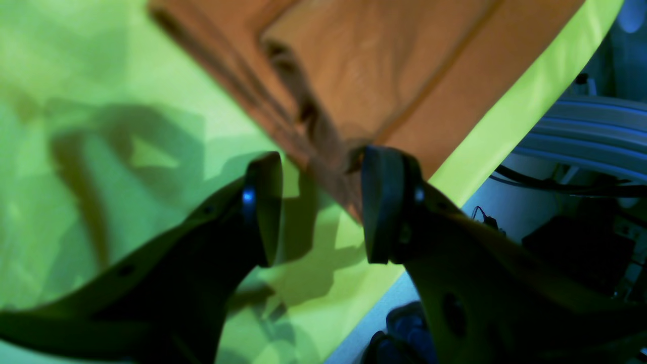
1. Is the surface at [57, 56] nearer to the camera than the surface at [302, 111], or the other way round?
The surface at [57, 56]
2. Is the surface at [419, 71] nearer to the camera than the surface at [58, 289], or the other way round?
The surface at [58, 289]
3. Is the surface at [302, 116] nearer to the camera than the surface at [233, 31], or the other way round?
The surface at [233, 31]
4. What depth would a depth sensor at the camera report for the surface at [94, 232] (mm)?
~102 millimetres
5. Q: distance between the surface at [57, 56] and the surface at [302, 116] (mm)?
~85 millimetres
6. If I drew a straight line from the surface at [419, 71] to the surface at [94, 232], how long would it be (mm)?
~162 millimetres
